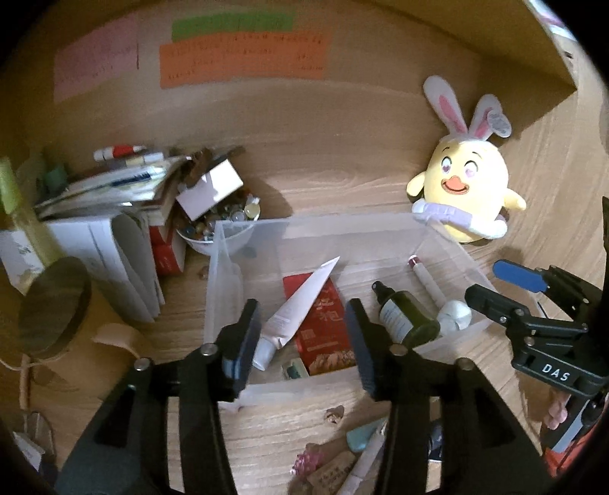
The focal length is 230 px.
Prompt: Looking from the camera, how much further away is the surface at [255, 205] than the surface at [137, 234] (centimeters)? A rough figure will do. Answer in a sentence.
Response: Subtracting the depth of the surface at [137, 234] from that of the surface at [255, 205] gives 10 centimetres.

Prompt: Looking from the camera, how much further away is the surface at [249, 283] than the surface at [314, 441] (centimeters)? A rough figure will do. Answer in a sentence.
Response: Subtracting the depth of the surface at [314, 441] from that of the surface at [249, 283] gives 12 centimetres.

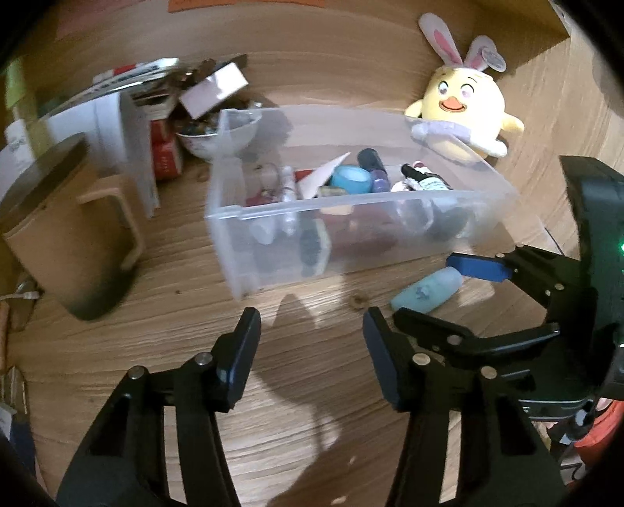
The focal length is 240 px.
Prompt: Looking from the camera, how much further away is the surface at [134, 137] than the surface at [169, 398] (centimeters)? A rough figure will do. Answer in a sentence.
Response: Subtracting the depth of the surface at [169, 398] from that of the surface at [134, 137] gives 9 centimetres.

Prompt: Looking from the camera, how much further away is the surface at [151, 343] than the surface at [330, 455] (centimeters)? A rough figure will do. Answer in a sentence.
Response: Subtracting the depth of the surface at [330, 455] from that of the surface at [151, 343] gives 3 centimetres.

